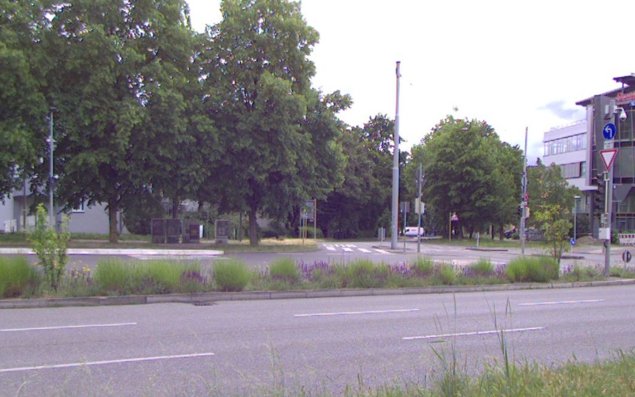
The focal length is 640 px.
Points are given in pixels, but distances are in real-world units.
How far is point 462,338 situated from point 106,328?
5139mm

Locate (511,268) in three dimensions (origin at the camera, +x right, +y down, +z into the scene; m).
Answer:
(6.15, 2.15, 20.63)

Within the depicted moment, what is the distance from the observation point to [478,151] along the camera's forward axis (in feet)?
203

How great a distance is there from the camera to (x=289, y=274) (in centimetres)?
1615

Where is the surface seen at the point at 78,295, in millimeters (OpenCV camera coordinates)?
(-4919, 1918, 12849)

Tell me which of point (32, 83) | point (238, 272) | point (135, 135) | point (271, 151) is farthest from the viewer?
point (271, 151)

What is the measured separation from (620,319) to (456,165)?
51.6m

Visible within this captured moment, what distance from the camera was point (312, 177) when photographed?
37862 millimetres

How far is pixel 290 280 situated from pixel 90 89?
18618 millimetres

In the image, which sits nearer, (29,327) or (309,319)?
(29,327)

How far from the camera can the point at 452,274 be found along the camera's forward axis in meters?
19.1

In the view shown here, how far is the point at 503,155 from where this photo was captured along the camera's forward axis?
6496 cm

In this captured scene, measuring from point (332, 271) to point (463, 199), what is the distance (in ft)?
155

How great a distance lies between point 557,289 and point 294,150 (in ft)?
60.2

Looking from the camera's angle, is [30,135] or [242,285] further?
[30,135]

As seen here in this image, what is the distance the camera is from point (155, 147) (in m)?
30.8

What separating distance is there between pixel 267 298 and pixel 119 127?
1802 cm

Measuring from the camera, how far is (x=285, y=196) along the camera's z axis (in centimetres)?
3532

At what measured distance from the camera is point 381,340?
8642 millimetres

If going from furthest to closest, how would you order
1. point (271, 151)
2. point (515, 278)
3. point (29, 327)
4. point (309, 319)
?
point (271, 151) → point (515, 278) → point (309, 319) → point (29, 327)

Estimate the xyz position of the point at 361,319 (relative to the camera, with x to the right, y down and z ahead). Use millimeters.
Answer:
(743, 1975, 10829)

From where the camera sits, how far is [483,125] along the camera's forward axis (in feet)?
241

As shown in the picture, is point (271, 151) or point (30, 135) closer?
point (30, 135)
